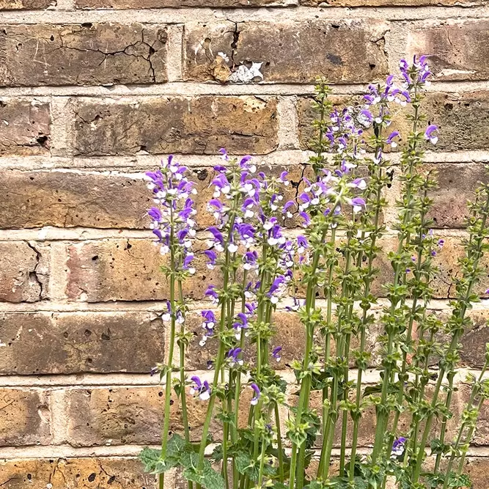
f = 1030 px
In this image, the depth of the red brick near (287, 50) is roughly 109.5 cm.
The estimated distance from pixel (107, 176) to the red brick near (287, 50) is 23.4 cm.
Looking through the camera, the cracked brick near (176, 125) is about 109.4 cm away.
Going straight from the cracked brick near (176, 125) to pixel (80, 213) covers 13.9 cm.
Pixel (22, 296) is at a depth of 109.6 cm.
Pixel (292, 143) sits 109.6 cm from the camera.
